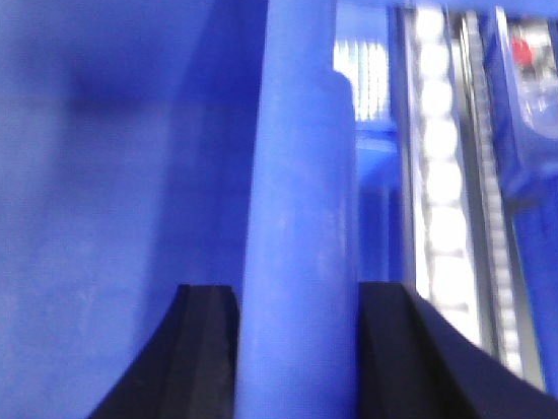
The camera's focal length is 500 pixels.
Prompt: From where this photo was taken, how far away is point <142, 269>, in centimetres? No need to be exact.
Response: approx. 28cm

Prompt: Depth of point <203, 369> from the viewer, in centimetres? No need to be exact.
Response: approx. 9cm

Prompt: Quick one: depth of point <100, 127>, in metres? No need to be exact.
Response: approx. 0.31m

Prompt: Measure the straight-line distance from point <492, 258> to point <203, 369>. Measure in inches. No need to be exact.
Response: approx. 35in

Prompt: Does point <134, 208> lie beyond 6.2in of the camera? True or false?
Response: true

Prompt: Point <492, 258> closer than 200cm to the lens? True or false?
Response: true

